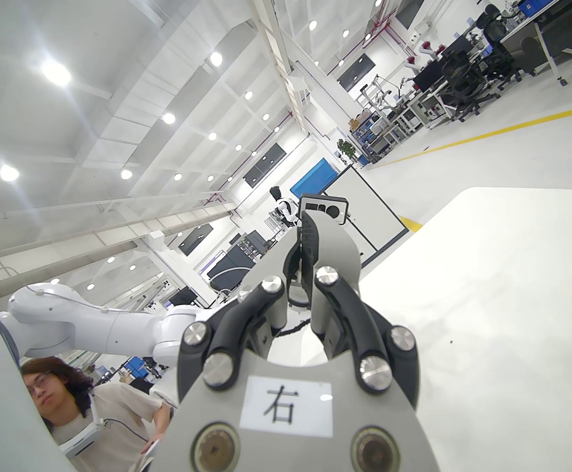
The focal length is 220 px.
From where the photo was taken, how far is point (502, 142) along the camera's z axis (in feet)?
6.603

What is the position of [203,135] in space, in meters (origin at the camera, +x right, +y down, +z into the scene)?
(-1.831, -2.043, 4.575)

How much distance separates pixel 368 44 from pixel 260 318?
8109mm

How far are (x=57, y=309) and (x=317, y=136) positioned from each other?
670.8 centimetres

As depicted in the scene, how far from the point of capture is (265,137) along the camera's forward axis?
20.891ft

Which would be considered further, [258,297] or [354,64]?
[354,64]

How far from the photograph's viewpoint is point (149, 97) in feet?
9.800

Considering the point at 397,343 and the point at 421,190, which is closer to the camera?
the point at 397,343

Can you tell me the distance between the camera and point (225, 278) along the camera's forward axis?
15.477 ft

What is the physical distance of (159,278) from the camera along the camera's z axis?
5834mm

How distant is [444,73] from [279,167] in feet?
13.548

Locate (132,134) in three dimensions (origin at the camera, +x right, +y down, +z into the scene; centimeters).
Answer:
(-247.0, -150.6, 326.4)

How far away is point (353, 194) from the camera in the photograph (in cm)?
200.1

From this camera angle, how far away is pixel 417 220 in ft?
7.224

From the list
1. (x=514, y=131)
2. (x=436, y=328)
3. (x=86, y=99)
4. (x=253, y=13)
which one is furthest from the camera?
(x=253, y=13)

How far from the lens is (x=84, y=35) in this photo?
1.982m

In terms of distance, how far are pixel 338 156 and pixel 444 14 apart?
145.27 inches

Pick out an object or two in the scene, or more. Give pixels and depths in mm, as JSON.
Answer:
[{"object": "table", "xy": [468, 267], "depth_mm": 341}]
